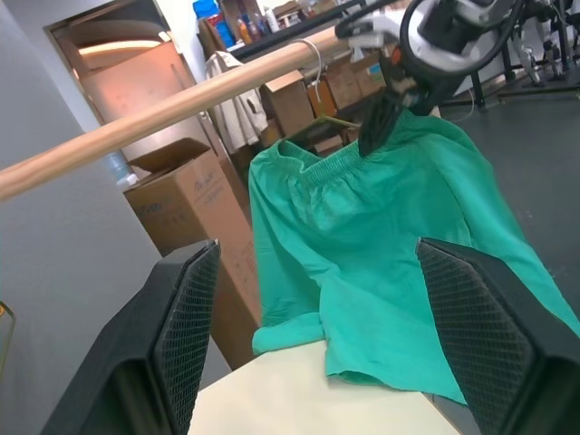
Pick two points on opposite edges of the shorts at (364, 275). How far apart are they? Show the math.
Real size ≈ 33.8 cm
Opposite edges: (252, 340), (502, 198)
Size in pixels = √((502 − 252)² + (340 − 198)²) = 288 px
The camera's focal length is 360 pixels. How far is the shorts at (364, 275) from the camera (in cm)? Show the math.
Distance from the camera = focal length × real size ÷ size in pixels = 360 × 33.8 ÷ 288 = 42.2 cm
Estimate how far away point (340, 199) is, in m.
0.432
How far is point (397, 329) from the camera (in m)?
0.400
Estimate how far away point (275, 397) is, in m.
0.396
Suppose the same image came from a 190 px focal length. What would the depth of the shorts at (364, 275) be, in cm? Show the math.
Distance from the camera = focal length × real size ÷ size in pixels = 190 × 33.8 ÷ 288 = 22.3 cm
